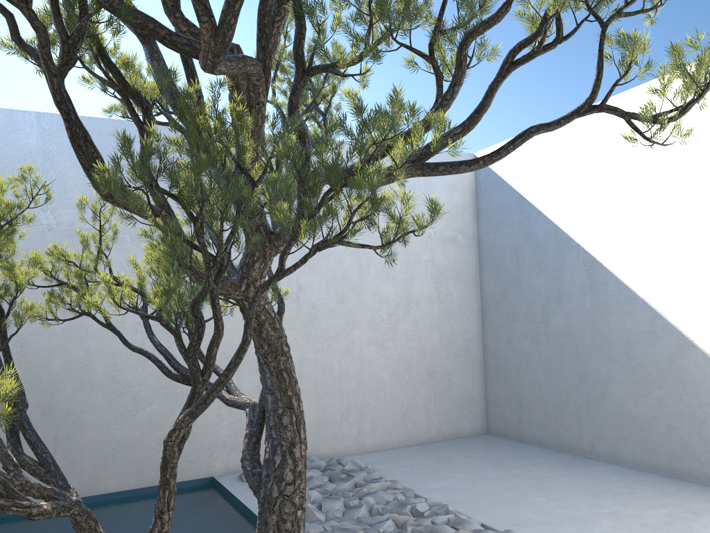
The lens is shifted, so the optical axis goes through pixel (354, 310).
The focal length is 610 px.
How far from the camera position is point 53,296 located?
8.24 ft

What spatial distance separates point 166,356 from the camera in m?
2.31

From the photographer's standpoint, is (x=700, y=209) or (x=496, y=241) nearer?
(x=700, y=209)

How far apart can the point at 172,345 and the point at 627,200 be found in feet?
11.7

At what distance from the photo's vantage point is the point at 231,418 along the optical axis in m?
4.89

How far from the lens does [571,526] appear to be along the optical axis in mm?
3375

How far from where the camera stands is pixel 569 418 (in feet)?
16.6

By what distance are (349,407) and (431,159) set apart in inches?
96.3

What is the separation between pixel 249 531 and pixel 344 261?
2.51 meters

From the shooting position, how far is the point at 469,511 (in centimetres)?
371

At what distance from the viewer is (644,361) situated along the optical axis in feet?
14.5

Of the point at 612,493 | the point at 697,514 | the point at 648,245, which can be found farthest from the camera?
the point at 648,245

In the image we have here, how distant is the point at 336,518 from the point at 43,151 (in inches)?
127

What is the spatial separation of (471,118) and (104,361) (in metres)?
3.74

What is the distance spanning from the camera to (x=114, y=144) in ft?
15.0

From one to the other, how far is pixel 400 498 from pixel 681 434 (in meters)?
1.98

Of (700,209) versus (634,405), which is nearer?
(700,209)

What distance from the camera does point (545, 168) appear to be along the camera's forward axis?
5.20 metres

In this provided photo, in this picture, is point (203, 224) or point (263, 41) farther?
point (263, 41)

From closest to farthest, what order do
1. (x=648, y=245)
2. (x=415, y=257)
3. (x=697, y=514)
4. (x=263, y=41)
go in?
(x=263, y=41) < (x=697, y=514) < (x=648, y=245) < (x=415, y=257)

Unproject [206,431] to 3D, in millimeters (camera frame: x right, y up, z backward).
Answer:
(-1165, -941, -4803)

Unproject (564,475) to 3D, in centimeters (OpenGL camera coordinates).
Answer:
(150, -118, -441)

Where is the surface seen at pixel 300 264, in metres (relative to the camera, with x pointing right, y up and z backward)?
(-0.12, 0.10, -1.34)
